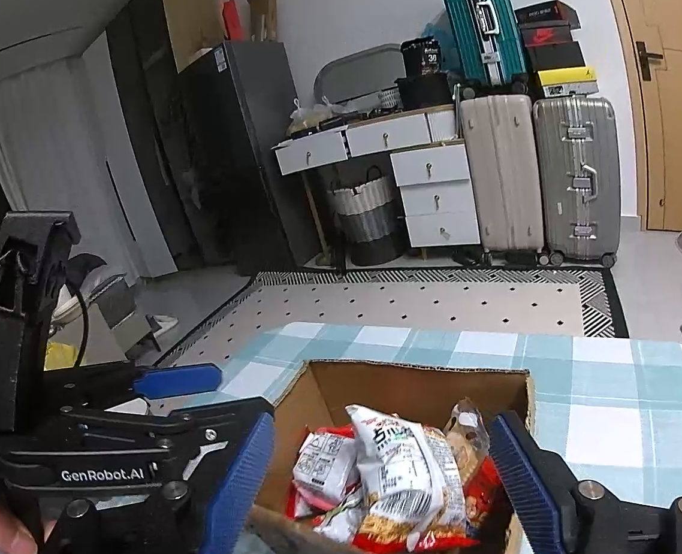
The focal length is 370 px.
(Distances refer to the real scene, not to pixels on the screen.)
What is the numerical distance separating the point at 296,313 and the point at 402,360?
128.2cm

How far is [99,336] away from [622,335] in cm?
177.2

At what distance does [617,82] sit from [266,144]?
1.887 m

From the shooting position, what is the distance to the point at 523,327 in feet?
3.662

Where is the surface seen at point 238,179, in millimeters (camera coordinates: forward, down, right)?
(2026, -568, -597)

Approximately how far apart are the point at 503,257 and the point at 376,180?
0.719m

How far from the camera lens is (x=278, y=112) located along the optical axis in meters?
1.972

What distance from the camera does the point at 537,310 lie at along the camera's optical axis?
1.175m

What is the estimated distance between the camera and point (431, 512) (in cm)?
15.7

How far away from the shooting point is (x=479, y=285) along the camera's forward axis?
1449 millimetres

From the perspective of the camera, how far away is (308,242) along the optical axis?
219.8cm

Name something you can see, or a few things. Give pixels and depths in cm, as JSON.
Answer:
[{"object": "cardboard box", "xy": [413, 377], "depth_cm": 27.4}, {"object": "counter", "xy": [635, 389], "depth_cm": 27.2}]

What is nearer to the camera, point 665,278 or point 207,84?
point 665,278

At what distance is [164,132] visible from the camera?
2.181 meters

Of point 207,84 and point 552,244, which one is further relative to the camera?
point 207,84

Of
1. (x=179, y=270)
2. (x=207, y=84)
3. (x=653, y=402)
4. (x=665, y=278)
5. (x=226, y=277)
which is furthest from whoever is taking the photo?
(x=179, y=270)

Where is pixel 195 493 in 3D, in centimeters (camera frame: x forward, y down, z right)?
(7.0, 4.8, -3.5)

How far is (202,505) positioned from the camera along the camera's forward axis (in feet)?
0.217
